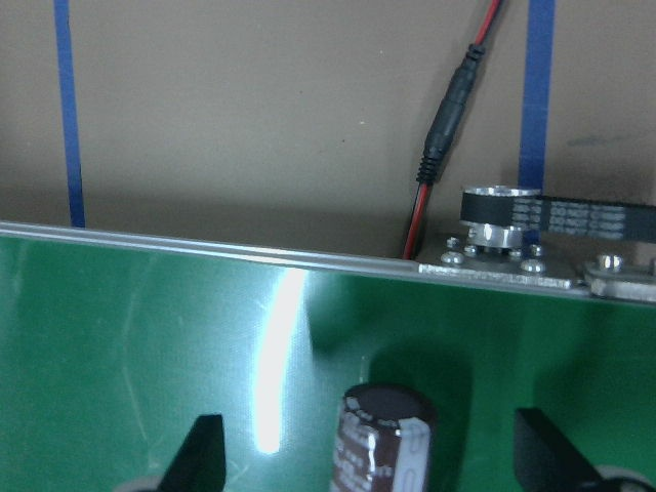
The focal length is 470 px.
fingertips to the capacitor, full move in tool frame pls
(Unit: centimetres) Leave out the unit. Use signs: + is right and up and forward.
[0.3, -0.2, -1.8]
